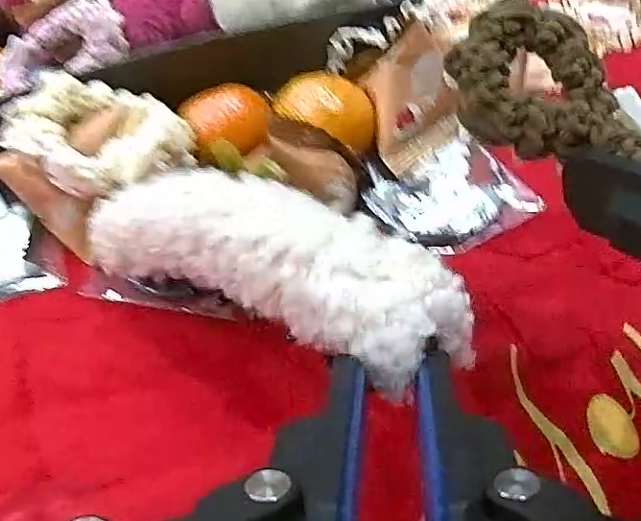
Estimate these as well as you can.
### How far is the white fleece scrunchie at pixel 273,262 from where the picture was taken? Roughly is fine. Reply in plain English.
It's about 0.14 m away.

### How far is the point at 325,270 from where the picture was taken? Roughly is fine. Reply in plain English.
It's about 0.13 m away.

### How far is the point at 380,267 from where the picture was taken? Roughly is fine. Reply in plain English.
It's about 0.13 m away.

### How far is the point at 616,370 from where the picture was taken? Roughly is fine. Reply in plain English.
It's about 0.16 m away.

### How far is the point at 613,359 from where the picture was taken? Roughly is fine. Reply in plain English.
It's about 0.16 m away.

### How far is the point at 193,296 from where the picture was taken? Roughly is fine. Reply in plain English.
It's about 0.19 m away.

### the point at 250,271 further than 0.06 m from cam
Yes.

